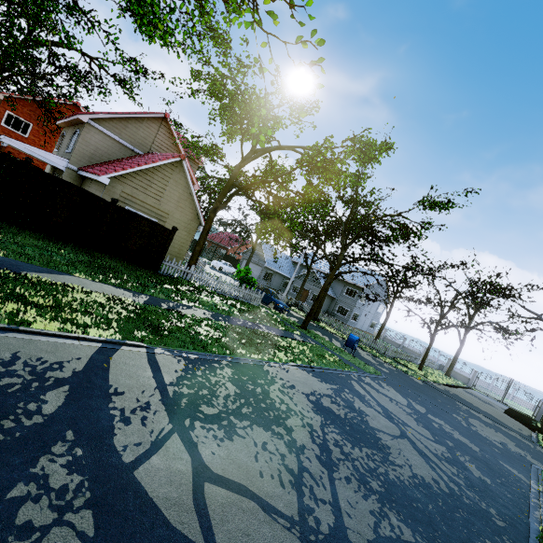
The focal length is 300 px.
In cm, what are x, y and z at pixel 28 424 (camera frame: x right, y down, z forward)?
(-271, 172, 319)

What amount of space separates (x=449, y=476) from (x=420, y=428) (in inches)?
119

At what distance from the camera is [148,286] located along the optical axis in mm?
11600

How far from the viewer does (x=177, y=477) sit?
343 centimetres

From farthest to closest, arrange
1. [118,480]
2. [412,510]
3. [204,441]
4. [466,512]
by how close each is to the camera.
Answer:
[466,512] > [412,510] > [204,441] > [118,480]

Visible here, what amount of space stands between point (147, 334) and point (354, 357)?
1527cm

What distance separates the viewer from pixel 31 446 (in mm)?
2951

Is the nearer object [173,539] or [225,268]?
[173,539]

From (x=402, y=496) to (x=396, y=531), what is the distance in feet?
3.91

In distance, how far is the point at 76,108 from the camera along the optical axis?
30461 millimetres

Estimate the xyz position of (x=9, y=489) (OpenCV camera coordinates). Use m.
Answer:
(-2.27, 1.90, 2.46)

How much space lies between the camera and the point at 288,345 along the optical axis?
13.1 meters

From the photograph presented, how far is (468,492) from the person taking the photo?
6880mm

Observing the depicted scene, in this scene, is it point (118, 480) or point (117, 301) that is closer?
point (118, 480)

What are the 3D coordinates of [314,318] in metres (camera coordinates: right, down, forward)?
(4.60, 5.13, 31.83)

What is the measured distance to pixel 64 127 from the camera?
23380 millimetres

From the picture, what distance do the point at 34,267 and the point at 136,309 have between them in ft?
9.45

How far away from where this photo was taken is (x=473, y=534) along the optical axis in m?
5.21

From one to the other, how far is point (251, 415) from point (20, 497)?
150 inches

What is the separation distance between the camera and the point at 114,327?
22.1ft

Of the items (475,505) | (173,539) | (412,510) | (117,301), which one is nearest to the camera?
(173,539)

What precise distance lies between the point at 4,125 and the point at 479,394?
58622 millimetres

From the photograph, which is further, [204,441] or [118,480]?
[204,441]
